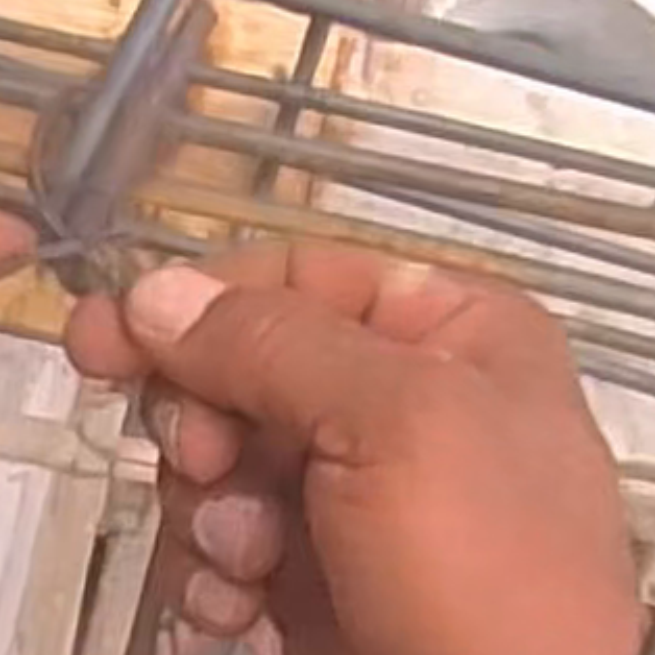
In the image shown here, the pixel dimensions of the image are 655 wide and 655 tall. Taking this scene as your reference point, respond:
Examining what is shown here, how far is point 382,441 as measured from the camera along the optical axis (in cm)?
25.4

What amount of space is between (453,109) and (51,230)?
225mm

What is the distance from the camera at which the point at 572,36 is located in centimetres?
114.7

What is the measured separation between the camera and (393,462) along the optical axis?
0.831 ft

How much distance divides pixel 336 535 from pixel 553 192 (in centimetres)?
25.8

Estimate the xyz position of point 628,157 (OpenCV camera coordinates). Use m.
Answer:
(0.095, -0.054, 0.503)

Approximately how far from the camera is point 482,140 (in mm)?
495

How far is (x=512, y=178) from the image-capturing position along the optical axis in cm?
49.5

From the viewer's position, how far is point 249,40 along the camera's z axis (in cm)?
49.3

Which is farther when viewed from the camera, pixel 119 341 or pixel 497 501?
pixel 119 341

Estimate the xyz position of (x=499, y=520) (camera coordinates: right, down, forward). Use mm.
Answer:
(27, 30, 253)

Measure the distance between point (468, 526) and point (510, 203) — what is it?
25.5 cm

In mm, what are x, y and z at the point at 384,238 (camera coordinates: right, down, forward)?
(11, -17, 309)

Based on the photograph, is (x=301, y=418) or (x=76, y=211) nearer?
(x=301, y=418)

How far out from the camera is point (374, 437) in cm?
25.5

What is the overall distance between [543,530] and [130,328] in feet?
0.270

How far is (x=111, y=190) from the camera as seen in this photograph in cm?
29.8

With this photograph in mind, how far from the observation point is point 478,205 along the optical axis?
491mm

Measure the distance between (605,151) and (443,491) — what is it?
27.3 cm

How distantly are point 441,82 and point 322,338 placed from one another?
0.247 m
